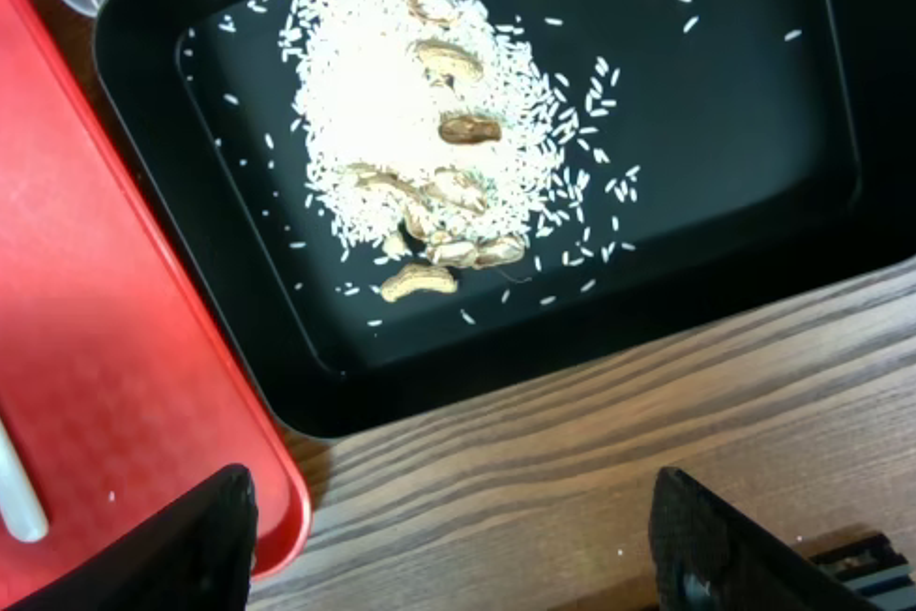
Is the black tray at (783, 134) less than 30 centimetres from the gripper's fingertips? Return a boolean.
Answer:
True
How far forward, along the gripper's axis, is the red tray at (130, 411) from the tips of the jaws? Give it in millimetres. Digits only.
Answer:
169
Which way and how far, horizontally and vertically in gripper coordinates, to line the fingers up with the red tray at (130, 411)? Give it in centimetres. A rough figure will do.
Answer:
left: 16 and down: 12
